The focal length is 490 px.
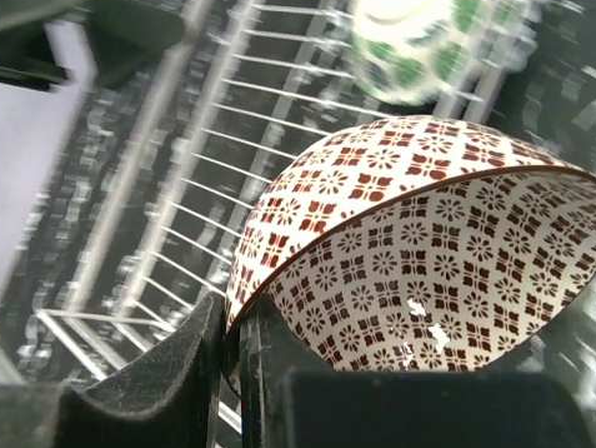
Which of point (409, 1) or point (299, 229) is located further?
point (409, 1)

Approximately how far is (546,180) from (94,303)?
556mm

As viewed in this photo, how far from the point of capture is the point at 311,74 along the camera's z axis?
491 mm

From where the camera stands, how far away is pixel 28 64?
0.272 meters

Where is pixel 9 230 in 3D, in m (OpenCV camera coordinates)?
(-0.449, 0.010, 0.729)

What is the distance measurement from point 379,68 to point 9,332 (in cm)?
62.9

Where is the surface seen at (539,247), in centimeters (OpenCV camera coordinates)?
(7.8, 0.8, 16.5)

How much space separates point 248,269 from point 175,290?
42.1 centimetres

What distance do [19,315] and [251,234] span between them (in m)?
0.683

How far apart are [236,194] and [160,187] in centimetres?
12.0

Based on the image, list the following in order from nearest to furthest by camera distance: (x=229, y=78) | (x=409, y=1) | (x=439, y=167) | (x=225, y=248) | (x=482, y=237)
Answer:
(x=439, y=167) < (x=482, y=237) < (x=409, y=1) < (x=225, y=248) < (x=229, y=78)

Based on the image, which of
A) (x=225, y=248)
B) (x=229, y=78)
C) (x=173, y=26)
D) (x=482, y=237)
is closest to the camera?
(x=482, y=237)

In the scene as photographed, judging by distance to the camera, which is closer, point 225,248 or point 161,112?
point 225,248

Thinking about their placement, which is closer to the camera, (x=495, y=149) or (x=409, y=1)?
(x=495, y=149)

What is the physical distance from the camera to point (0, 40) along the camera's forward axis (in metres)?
0.232

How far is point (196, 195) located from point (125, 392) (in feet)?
1.561

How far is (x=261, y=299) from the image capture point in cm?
13.1

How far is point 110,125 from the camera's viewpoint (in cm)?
65.7

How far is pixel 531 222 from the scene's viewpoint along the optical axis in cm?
16.2

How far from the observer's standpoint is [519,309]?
0.577 feet

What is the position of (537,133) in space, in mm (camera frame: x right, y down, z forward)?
(171, -65, 367)

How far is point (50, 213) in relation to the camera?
68.6 centimetres

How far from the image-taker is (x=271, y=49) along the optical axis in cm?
52.9
